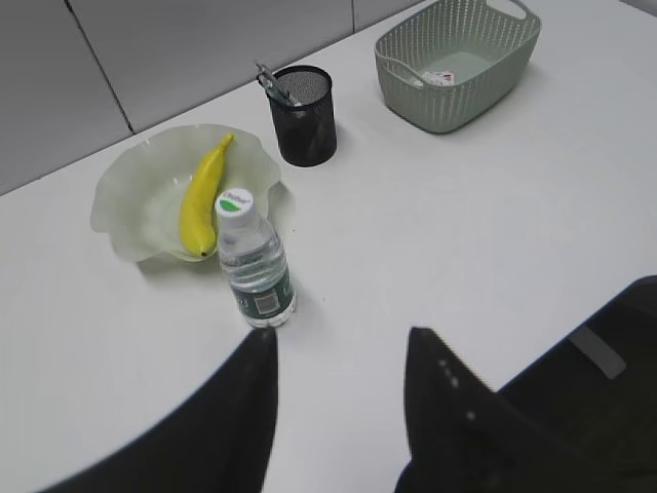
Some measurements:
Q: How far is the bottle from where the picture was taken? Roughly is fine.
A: The distance between the lens and the bottle is 42 centimetres.
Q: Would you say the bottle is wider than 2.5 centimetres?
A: yes
